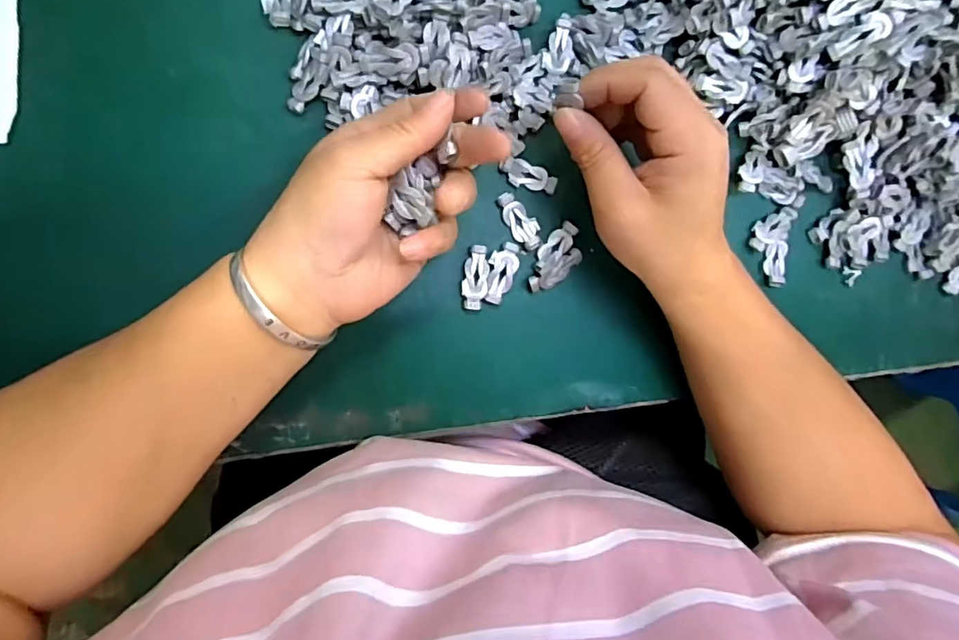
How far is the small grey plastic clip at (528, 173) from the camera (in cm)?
31.0
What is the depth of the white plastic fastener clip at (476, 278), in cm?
30.3
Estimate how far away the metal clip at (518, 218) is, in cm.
30.9
